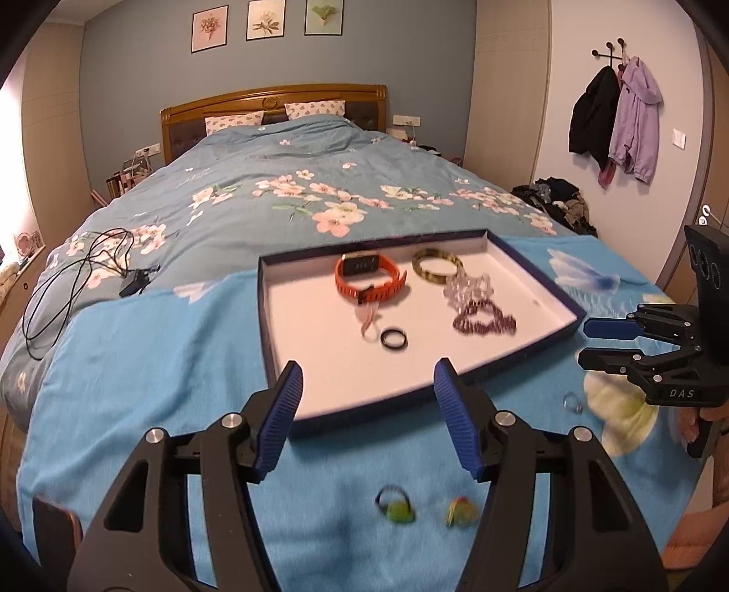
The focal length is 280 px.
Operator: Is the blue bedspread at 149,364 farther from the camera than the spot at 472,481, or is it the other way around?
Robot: the blue bedspread at 149,364
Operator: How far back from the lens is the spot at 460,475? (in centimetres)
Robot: about 14.3 centimetres
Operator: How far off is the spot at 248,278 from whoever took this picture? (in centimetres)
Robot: about 29.1 centimetres
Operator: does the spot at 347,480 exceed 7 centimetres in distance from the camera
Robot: yes
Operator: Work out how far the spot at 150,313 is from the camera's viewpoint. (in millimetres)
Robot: about 235 millimetres
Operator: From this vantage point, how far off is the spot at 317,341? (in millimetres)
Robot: about 230 millimetres
